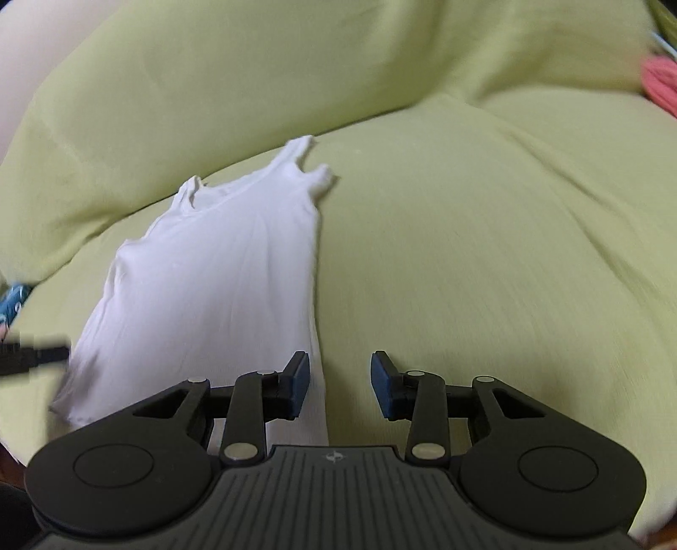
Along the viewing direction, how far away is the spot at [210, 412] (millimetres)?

Close to 83 millimetres.

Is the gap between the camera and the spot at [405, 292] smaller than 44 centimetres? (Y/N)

Y

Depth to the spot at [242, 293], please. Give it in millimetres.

It's about 234 millimetres away.

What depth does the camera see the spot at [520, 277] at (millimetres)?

Approximately 186 millimetres.

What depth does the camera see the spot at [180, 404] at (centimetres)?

Close to 8.0 centimetres.

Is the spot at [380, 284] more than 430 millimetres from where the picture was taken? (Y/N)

N

